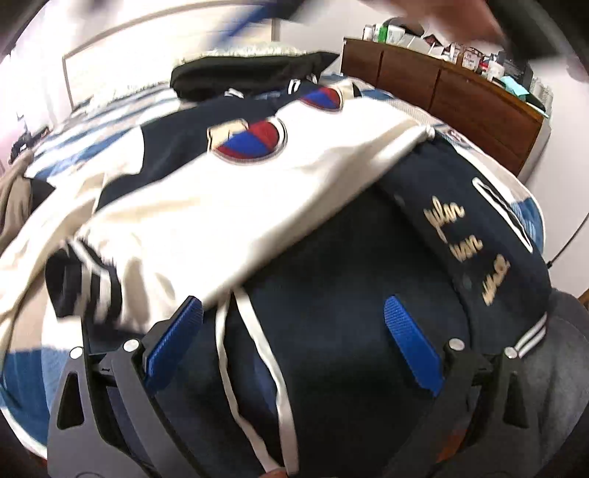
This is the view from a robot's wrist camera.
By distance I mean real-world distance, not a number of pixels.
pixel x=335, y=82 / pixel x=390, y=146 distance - 0.672 m
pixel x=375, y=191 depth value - 0.210 m
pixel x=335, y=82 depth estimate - 0.702 m
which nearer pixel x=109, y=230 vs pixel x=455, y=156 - pixel x=109, y=230
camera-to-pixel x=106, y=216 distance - 0.159 m
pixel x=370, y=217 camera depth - 0.189 m
